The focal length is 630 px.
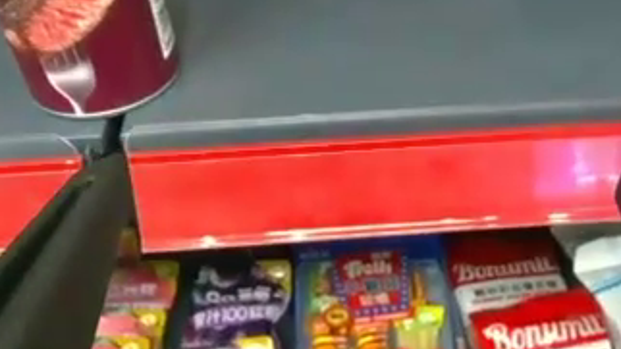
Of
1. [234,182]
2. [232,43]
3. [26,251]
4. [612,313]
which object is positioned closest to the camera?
[26,251]

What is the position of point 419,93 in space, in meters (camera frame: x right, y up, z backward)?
(0.045, 0.033, -0.261)

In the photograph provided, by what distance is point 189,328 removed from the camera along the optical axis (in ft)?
2.14

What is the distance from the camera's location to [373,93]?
0.26 m

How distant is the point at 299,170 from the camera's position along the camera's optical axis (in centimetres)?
24.8

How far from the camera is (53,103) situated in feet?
0.88

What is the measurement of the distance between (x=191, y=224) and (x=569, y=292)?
0.49 m

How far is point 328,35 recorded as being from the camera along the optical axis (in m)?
0.30

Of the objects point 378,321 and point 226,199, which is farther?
point 378,321

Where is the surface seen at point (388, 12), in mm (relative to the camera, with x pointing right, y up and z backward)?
(39, 79, -316)

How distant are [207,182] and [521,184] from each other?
0.12m

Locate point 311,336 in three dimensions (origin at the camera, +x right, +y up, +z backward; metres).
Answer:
(0.001, -0.160, -0.612)

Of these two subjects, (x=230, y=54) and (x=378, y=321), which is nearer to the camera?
(x=230, y=54)

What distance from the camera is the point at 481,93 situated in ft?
0.85

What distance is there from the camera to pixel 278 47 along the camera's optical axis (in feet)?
0.97

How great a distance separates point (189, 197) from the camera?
0.25m

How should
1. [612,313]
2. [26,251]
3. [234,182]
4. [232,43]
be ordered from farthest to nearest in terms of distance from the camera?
[612,313]
[232,43]
[234,182]
[26,251]

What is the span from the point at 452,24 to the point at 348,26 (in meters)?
0.05

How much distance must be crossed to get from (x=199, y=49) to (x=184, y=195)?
0.08 meters

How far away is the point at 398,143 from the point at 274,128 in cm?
4.9

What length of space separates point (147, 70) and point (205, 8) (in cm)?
7.8

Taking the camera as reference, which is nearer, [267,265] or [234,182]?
[234,182]

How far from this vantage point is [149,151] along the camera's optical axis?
25.4cm
